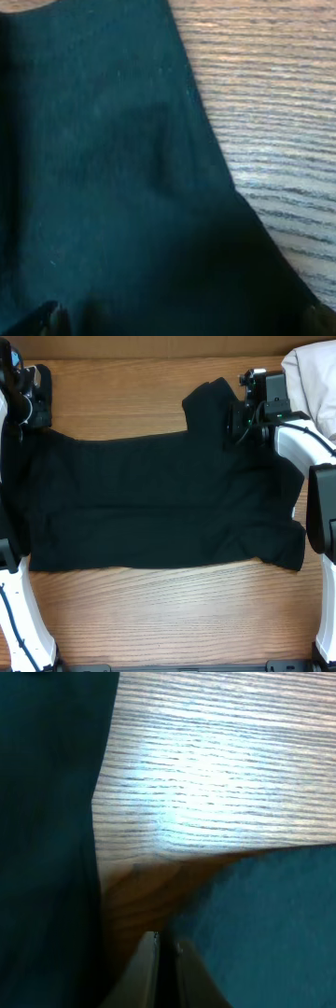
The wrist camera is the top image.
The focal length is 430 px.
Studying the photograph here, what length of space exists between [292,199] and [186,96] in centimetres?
4.1

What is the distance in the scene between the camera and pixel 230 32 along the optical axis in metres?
0.135

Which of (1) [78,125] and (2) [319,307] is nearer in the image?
(2) [319,307]

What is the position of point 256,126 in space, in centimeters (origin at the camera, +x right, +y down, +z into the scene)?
(2.6, -1.2, 12.4)

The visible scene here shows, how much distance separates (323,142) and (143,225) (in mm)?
55

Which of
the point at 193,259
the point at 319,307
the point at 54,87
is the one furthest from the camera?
the point at 54,87

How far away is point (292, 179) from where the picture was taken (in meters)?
0.118

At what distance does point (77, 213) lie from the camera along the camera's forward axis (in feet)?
0.379

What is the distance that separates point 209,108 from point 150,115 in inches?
0.75

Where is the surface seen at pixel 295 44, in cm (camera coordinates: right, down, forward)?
(3.9, -3.8, 13.0)

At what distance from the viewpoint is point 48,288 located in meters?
0.110

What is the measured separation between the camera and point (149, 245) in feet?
0.360

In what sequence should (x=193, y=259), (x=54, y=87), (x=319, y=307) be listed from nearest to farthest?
(x=319, y=307), (x=193, y=259), (x=54, y=87)

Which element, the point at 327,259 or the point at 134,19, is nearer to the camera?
the point at 327,259

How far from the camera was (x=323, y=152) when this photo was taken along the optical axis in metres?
0.118

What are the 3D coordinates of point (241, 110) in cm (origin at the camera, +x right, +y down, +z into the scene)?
(2.2, -1.7, 12.7)

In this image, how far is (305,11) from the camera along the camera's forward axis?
133 mm

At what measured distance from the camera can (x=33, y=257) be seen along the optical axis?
0.113 m

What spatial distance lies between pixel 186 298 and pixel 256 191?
0.115ft

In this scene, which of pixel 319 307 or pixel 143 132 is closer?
pixel 319 307

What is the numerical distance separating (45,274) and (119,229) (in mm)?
22

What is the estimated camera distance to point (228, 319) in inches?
4.04
